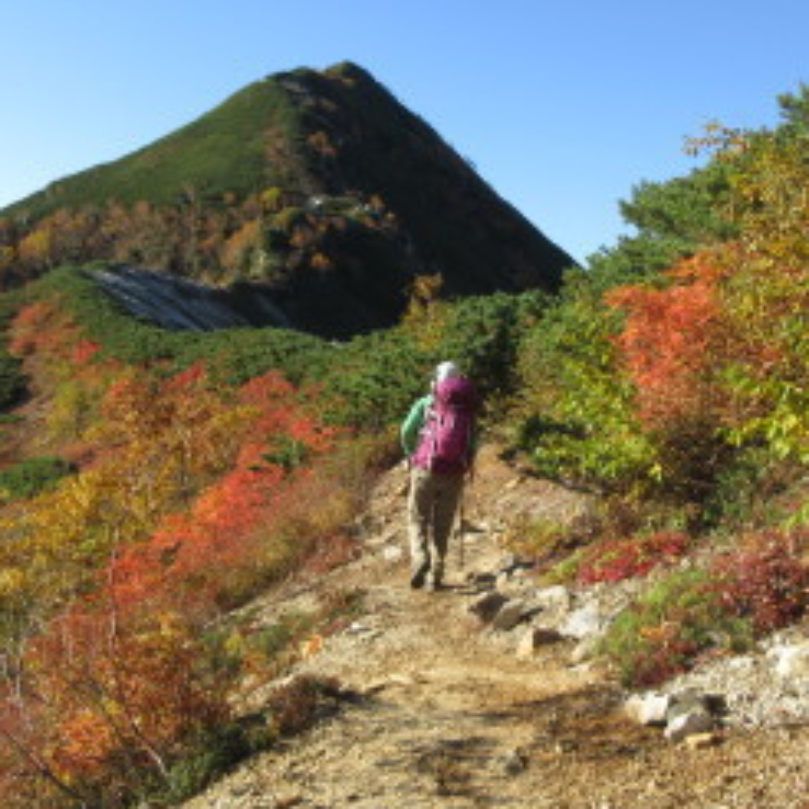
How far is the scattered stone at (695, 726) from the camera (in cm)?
533.6
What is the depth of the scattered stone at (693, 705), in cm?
559.0
